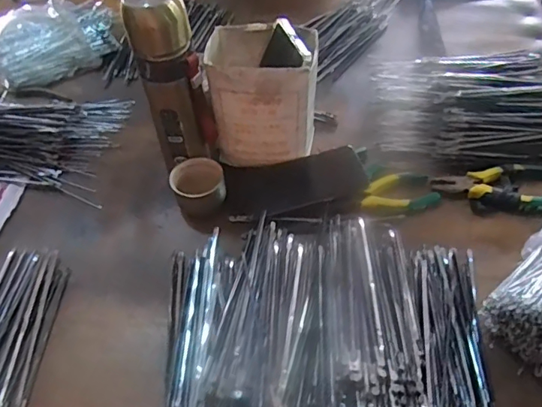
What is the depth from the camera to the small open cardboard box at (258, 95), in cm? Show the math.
Opposite edges: (259, 23), (259, 166)
True span parallel to the image plane ≈ 17.9 cm
Apparent span = 166 − 23 = 143 px
Focal length ≈ 490 px
Distance from the camera = focal length × true span ÷ apparent span = 490 × 17.9 ÷ 143 = 61.3 cm
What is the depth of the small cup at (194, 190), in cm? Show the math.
Opposite edges: (197, 157), (197, 217)
True span parallel to the image plane ≈ 7.4 cm
Apparent span = 217 − 157 = 60 px
Distance from the camera = focal length × true span ÷ apparent span = 490 × 7.4 ÷ 60 = 60.4 cm
